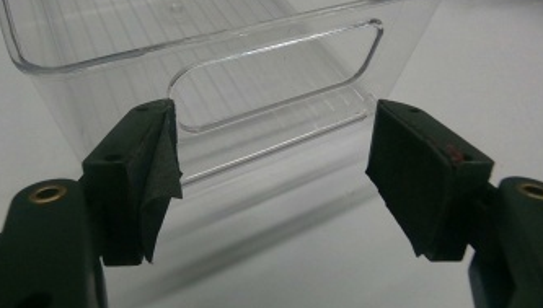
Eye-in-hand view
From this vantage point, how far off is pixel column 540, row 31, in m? Roughly 0.28 meters
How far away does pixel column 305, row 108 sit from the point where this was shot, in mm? Roughly 199 millimeters
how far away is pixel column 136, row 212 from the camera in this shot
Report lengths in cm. Roughly 8 centimeters
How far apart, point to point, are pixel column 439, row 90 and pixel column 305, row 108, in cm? Roughly 9 centimeters
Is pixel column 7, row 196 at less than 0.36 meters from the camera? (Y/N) Y
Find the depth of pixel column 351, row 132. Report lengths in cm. Roughly 19 centimeters
